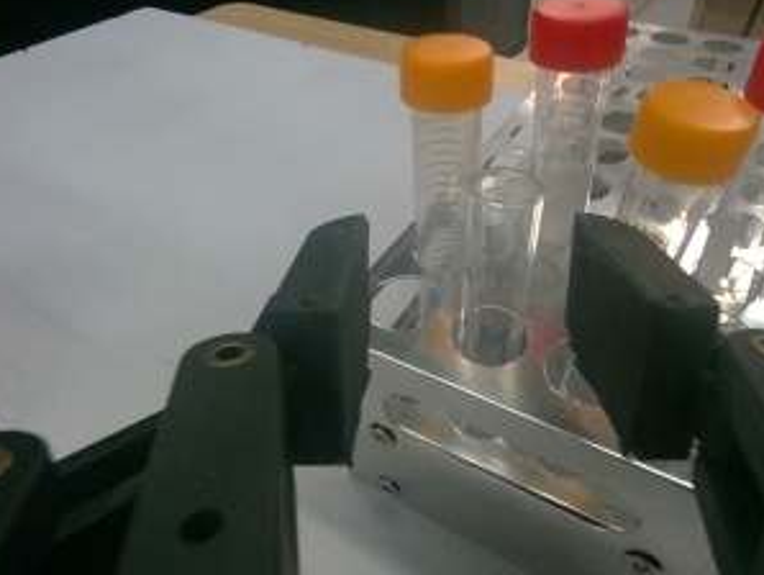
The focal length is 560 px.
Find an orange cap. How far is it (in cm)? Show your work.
Pixel: (447, 60)
Edge pixels: (401, 73), (490, 73)
Apparent size = 490 − 401 = 89 px
True size ≈ 1.9 cm
Depth = focal length × true size / apparent size = 560 × 1.9 / 89 = 12.0 cm
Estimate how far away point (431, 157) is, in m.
0.133
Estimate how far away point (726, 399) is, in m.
0.066
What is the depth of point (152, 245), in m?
0.274
